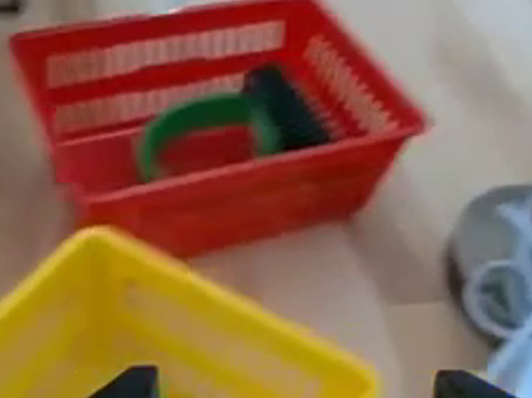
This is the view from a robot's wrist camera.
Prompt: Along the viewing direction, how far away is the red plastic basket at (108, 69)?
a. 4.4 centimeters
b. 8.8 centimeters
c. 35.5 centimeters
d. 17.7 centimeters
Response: c

